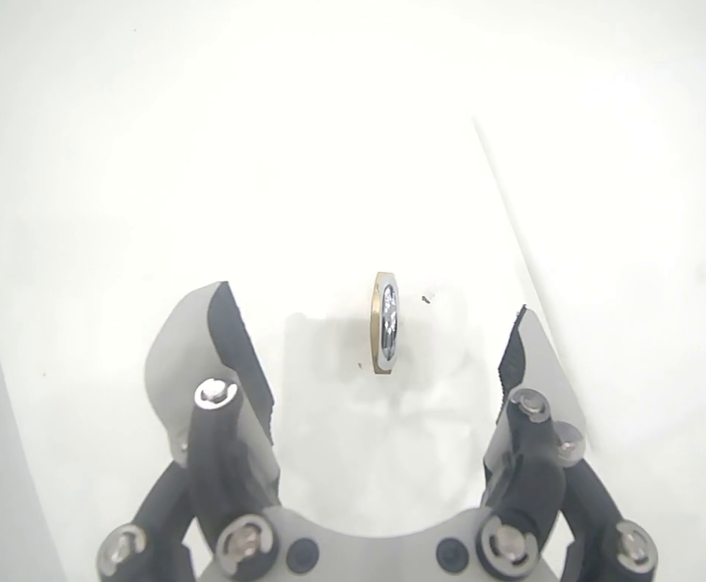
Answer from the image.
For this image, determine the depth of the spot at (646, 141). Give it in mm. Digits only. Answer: 188
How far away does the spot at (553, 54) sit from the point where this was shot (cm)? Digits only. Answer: 19.9
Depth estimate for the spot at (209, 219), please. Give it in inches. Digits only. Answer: 7.8
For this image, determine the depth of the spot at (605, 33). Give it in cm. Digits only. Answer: 19.8
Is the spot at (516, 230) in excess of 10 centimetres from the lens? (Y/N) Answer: Y.
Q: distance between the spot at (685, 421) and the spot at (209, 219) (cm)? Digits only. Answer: 28.2
